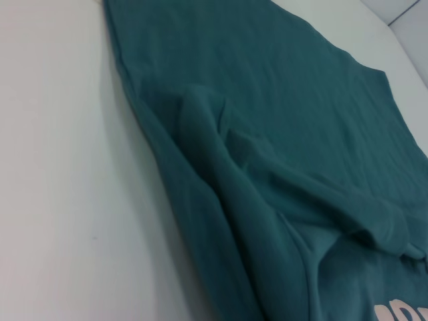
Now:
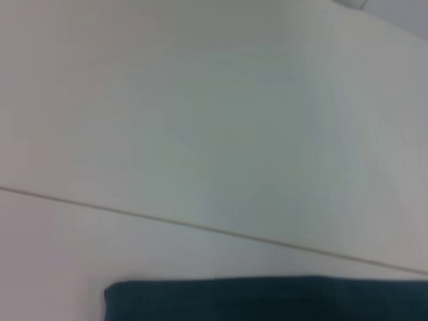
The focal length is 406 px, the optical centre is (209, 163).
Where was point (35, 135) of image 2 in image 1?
out of view
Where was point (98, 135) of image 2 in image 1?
out of view
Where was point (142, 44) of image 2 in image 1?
out of view
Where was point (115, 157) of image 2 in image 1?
out of view
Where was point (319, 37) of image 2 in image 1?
out of view
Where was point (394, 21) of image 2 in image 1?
out of view
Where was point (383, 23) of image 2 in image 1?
out of view
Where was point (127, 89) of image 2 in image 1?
out of view
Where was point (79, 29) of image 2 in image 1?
out of view
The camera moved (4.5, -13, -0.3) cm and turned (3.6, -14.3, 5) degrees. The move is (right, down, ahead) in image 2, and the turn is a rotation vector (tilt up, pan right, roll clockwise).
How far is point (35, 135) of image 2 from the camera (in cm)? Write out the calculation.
Same point in image 1: out of view, so can't triangulate
Depth ≈ 31.6 cm
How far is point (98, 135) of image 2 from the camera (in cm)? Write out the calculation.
Same point in image 1: out of view, so can't triangulate
Depth ≈ 34.3 cm
